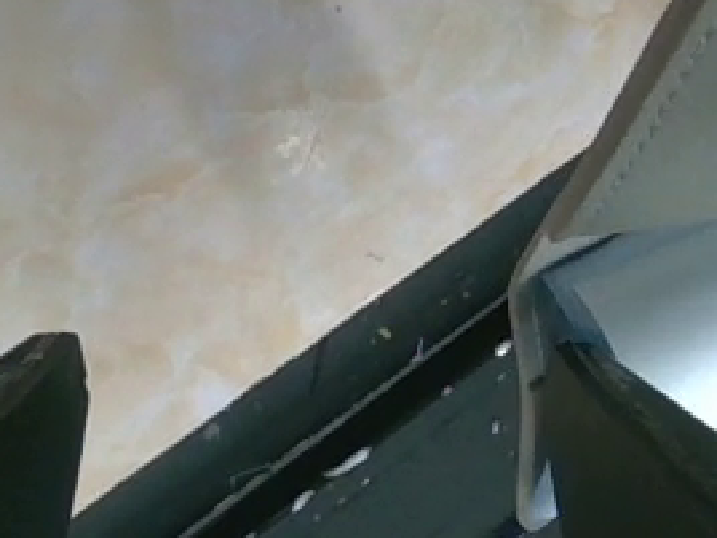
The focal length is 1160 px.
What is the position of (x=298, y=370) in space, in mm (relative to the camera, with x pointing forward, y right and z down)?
(326, -17, 28)

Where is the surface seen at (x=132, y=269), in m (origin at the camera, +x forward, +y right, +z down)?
(0.288, -0.057, 0.000)

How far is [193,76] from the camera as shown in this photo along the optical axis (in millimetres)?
281

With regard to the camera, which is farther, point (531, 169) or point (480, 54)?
point (531, 169)

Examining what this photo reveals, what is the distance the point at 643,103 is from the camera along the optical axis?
0.330 feet

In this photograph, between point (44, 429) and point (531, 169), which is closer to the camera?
point (44, 429)

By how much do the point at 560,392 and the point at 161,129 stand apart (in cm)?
16.6

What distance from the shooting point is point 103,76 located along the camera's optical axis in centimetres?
26.9

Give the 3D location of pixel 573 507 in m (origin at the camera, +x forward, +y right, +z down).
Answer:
(0.135, 0.025, 0.027)

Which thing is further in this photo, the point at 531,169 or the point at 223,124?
the point at 531,169

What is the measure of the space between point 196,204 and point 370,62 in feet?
0.197

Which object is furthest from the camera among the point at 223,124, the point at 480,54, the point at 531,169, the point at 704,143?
the point at 531,169

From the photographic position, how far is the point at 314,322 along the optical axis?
0.321 meters

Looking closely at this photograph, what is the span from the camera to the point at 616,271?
0.449 feet

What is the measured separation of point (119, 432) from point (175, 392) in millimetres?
18

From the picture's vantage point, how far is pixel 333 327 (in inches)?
12.90

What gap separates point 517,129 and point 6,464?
24.5cm

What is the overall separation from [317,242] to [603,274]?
0.597 feet

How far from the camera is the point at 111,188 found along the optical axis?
27.9 centimetres

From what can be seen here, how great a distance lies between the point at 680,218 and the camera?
0.124 m

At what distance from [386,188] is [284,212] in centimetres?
3.1

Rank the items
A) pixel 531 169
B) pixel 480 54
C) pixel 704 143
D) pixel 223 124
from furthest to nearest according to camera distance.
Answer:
pixel 531 169, pixel 480 54, pixel 223 124, pixel 704 143

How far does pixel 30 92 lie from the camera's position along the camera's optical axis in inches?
10.32
